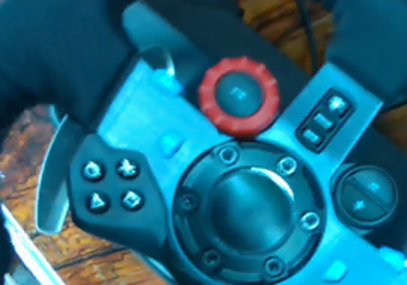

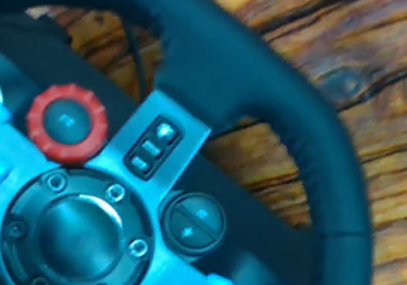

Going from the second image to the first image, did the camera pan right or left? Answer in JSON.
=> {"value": "left"}
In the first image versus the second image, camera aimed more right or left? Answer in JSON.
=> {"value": "left"}
